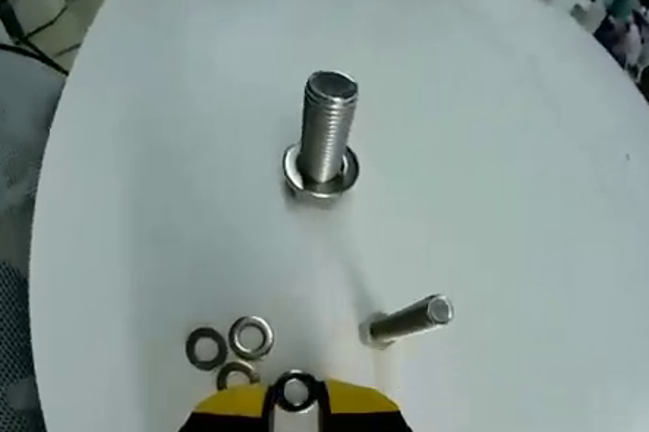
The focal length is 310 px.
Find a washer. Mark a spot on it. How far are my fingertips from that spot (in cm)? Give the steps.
Where the fingertips would meet: at (309, 372), depth ≈ 12.8 cm
Washer: at (246, 322), depth ≈ 13.4 cm
Forward = object depth − fingertip depth = 13.4 − 12.8 = 0.6 cm
Right of the fingertips ≈ -2.8 cm
Down from the fingertips ≈ -2.1 cm
Straight-line distance = √(forward² + right² + down²) = √(0.6² + (-2.8)² + (-2.1)²) = 3.6 cm
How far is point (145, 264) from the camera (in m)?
0.145
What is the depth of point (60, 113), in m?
0.190
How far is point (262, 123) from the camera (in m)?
0.176
